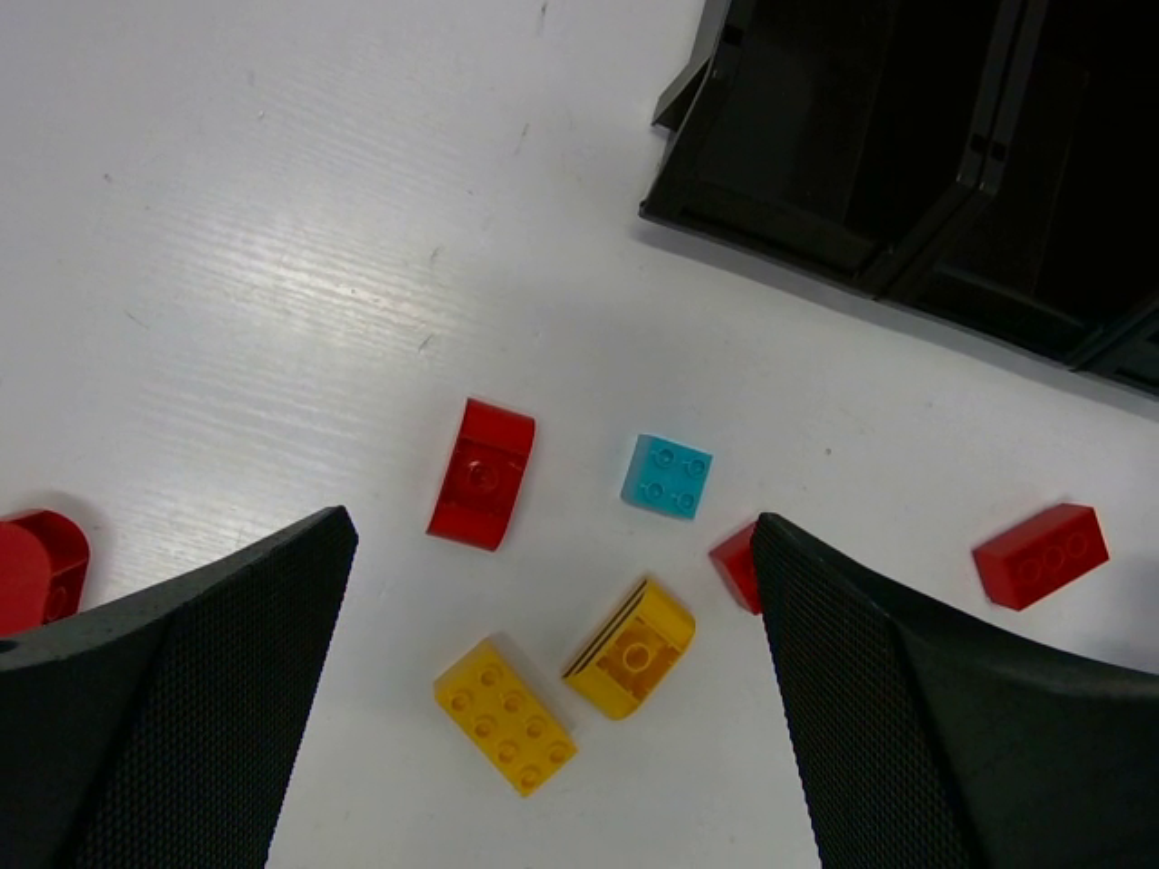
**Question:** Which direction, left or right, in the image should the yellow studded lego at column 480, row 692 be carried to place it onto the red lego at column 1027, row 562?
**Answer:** right

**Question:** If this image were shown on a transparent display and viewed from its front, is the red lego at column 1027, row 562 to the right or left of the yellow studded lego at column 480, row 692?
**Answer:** right

